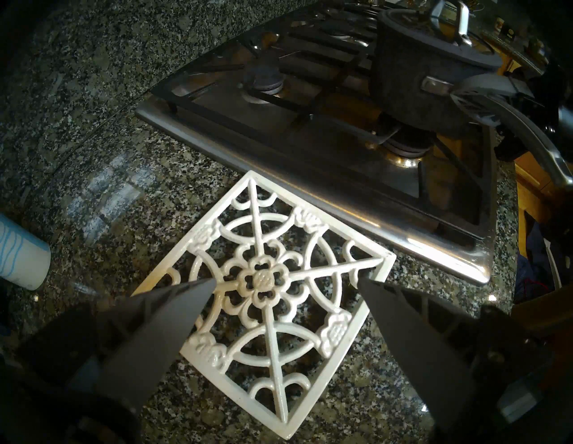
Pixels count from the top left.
What's the camera depth reading for the point at column 89, row 254?
Answer:
0.209 meters
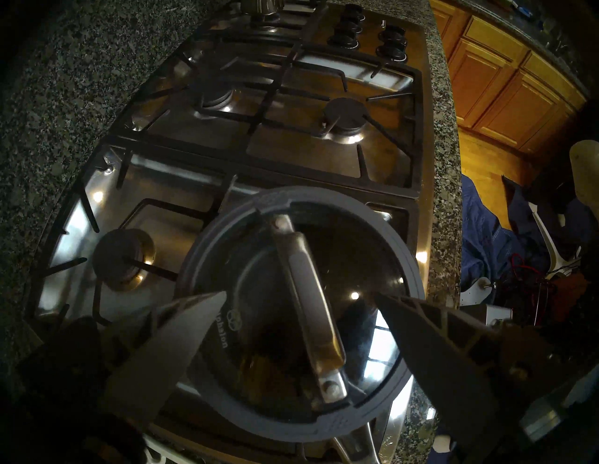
What's the camera depth reading for the point at column 499, row 129?
Answer:
1.336 meters
